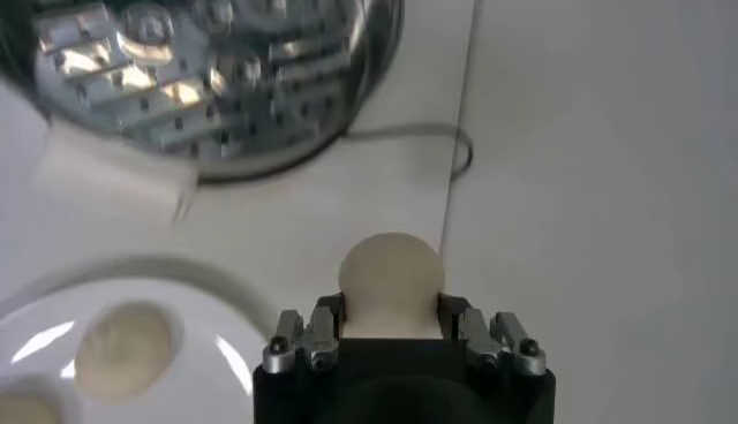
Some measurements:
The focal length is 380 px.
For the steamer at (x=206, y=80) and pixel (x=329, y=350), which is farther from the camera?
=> The steamer at (x=206, y=80)
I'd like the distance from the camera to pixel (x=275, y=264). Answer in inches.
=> 18.3 inches
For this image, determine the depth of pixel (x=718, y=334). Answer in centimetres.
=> 71.7 centimetres
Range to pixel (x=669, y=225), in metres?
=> 0.724 metres
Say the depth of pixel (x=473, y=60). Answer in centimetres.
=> 63.2 centimetres
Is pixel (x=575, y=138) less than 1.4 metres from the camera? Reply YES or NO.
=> YES
